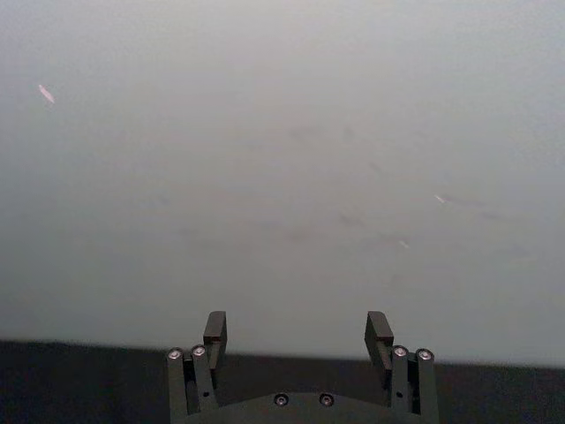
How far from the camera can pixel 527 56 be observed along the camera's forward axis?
0.31m

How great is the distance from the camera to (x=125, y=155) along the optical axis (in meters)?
0.42

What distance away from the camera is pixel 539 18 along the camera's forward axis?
0.30m

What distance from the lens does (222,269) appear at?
0.44 m

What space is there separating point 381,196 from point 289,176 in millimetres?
103

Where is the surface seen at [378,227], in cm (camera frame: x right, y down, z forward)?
(10.8, 1.7, 38.6)

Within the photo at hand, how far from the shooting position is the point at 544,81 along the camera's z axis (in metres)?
0.31

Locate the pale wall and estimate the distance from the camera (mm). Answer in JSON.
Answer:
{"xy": [282, 159], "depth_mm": 382}

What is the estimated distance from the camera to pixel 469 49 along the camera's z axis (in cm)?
31.6

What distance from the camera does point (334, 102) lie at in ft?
1.16

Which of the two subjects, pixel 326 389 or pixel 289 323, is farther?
pixel 289 323

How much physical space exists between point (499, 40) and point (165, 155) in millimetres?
357

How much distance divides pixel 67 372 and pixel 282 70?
475 millimetres

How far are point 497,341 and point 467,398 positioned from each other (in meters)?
0.08

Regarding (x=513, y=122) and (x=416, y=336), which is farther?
(x=416, y=336)

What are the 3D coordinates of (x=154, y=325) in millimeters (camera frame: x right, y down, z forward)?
(-180, 161, 493)

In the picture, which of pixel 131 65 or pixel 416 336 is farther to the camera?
pixel 416 336

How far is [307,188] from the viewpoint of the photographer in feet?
1.27
